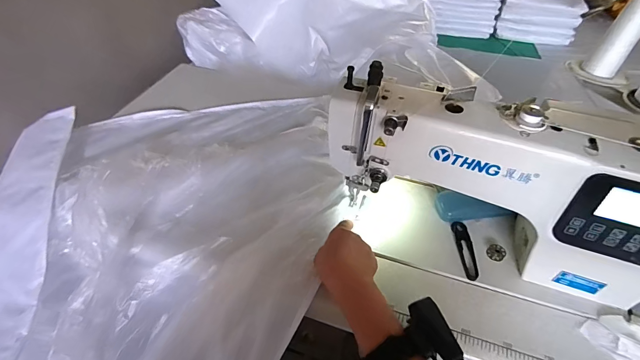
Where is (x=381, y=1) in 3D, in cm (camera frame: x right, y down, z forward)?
(22.1, -64.5, 125.8)

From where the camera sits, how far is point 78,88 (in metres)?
1.48

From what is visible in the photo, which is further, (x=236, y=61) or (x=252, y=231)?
(x=236, y=61)

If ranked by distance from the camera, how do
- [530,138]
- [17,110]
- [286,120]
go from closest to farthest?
[530,138] < [286,120] < [17,110]

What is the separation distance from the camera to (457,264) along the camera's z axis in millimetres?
531

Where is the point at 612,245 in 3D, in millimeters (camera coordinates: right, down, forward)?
(341, 76, 406)

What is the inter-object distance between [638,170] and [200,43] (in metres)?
1.27

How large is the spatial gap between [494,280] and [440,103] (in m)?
0.28

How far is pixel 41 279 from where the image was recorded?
52.8 cm

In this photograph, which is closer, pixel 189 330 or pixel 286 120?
pixel 189 330

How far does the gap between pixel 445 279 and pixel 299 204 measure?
0.25 meters

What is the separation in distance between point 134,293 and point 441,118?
1.630 ft

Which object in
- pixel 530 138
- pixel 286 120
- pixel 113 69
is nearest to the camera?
pixel 530 138

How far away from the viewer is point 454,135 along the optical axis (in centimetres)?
41.1

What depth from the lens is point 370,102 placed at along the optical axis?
40.3 centimetres

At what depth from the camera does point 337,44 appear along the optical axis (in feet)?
3.66

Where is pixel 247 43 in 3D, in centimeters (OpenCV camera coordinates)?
(-27.5, -51.6, 131.2)

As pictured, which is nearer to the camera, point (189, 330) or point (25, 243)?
point (189, 330)

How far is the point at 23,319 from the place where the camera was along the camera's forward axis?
49.3 centimetres

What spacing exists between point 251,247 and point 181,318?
0.484 feet

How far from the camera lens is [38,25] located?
121.2cm

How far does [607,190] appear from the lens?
0.37m

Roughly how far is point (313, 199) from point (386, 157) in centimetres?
17.1
